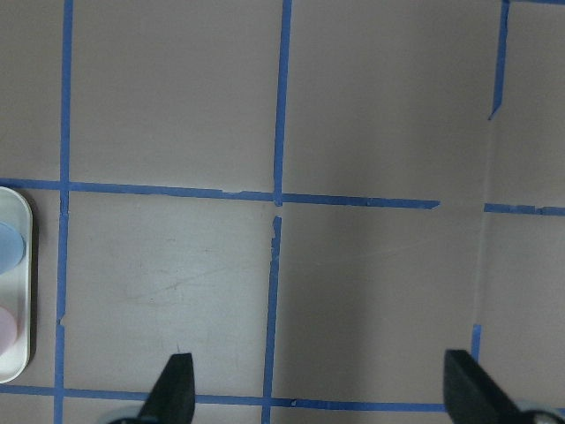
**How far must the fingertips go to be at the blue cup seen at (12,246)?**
417 millimeters

